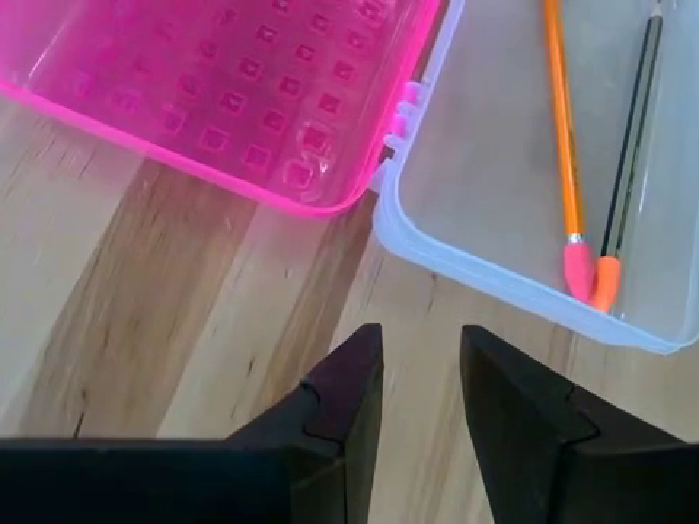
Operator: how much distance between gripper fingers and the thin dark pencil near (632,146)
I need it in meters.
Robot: 0.182 m
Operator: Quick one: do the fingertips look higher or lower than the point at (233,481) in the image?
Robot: Higher
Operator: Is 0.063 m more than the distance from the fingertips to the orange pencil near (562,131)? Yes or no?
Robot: No
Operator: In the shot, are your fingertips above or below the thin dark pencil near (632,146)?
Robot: Below
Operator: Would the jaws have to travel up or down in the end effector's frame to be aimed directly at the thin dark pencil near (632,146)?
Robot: Up
